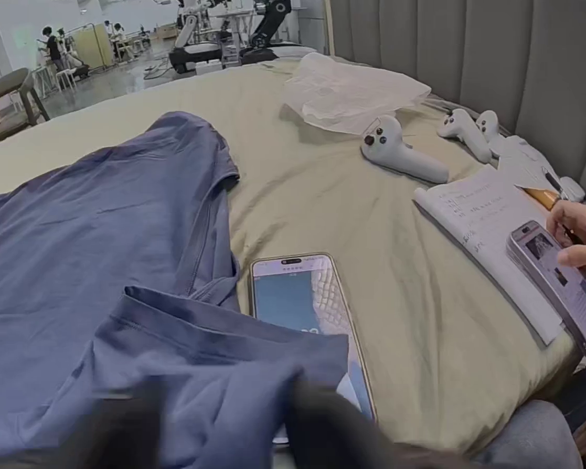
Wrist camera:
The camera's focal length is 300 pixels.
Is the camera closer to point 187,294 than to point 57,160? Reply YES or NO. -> YES
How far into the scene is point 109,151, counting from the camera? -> 0.399 m
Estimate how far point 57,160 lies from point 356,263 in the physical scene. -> 0.596 m
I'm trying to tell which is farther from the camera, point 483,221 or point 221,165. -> point 221,165
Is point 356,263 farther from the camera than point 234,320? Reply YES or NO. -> YES
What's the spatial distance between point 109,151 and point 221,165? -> 0.204 m
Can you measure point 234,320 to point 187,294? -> 0.069 m
